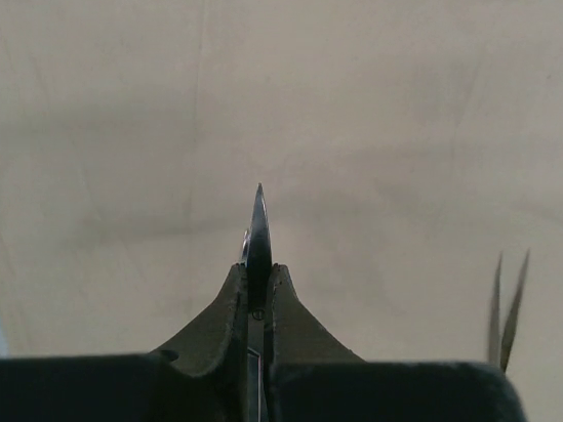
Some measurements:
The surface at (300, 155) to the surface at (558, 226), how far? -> 15 cm.
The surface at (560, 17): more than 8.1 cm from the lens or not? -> Yes.
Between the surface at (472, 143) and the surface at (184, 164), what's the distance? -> 15 cm.
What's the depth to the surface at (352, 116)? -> 20 cm.
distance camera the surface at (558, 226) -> 22 cm.
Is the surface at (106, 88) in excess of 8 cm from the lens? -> Yes.
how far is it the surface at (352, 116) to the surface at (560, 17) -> 11 cm.
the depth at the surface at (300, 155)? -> 21 cm.
